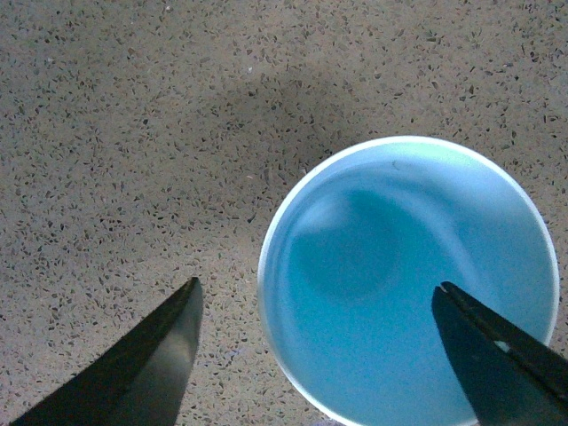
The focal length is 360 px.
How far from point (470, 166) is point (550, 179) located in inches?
4.44

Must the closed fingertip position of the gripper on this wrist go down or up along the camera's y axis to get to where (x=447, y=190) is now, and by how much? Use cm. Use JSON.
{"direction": "up", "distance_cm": 3.1}

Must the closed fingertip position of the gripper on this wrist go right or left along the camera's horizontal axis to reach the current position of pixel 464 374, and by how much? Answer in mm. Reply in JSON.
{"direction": "right", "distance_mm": 36}

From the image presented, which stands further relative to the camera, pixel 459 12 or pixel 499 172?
pixel 459 12

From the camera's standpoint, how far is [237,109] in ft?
0.58

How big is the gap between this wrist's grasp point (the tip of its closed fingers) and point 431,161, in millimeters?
52

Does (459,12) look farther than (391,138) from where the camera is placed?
Yes

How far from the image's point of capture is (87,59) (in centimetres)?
17.8

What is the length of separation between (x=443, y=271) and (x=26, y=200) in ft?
0.65

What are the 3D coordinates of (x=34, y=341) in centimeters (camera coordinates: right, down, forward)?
(-12.5, 6.2, 17.5)

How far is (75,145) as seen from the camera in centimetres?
17.7

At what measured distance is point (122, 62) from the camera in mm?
179

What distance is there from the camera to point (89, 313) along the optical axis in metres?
0.17

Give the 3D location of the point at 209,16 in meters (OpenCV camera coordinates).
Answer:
(-0.038, -0.103, 0.180)

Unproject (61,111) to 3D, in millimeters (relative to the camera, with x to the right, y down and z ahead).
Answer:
(-112, -54, 178)

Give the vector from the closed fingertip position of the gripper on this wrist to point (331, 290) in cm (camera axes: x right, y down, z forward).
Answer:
(1.4, 1.4, 7.0)

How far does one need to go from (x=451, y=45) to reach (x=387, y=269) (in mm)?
118

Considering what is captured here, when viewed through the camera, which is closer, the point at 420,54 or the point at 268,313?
the point at 268,313

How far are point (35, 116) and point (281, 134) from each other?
12.5 cm

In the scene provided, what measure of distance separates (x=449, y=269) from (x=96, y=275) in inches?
6.38

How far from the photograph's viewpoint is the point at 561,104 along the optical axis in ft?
0.58

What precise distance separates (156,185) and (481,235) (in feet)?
0.47

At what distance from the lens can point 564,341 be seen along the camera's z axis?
179 mm

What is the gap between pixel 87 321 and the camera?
0.17 meters

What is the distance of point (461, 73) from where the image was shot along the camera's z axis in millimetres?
177
